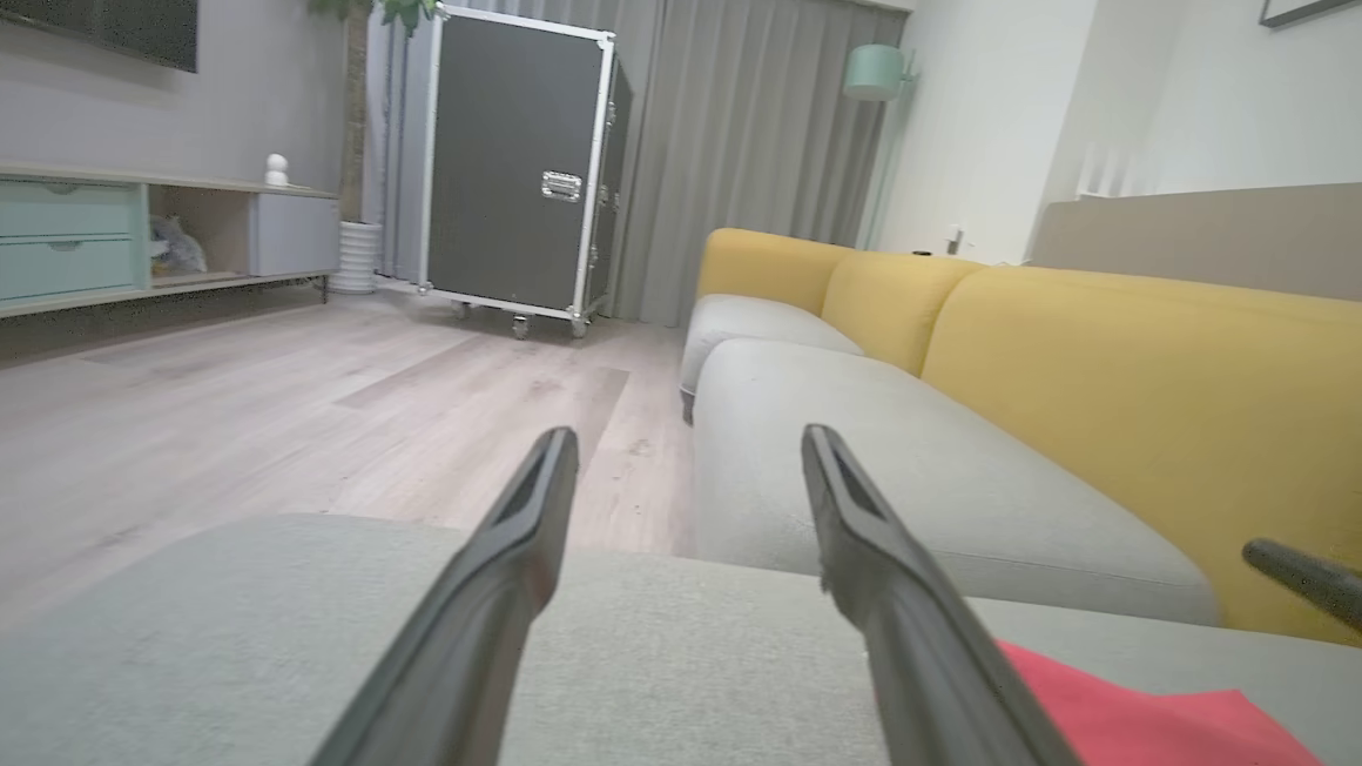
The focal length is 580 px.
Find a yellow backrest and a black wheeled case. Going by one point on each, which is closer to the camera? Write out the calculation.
Yellow backrest: at (1166, 397), depth ≈ 80.2 cm
Black wheeled case: at (514, 162), depth ≈ 237.9 cm
Depths: 80.2 < 237.9
Answer: yellow backrest
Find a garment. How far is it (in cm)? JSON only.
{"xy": [1157, 738], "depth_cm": 23.4}
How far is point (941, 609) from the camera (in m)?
0.07
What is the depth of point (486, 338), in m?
2.48
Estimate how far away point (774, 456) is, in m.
0.75
